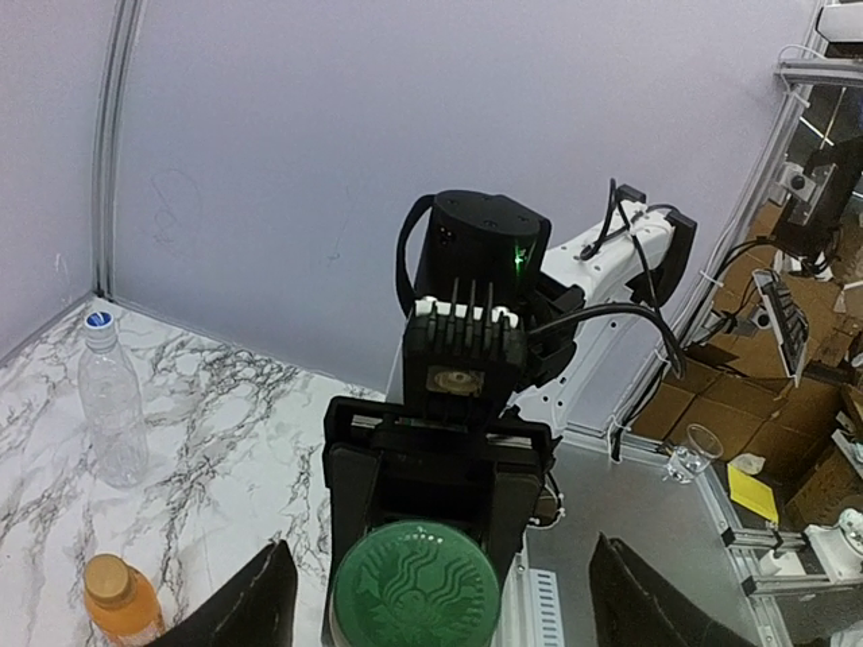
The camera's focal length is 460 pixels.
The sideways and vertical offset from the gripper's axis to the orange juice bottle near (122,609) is 24.0 cm left and 20.2 cm down.
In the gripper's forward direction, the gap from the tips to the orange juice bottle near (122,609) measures 6.9 cm.
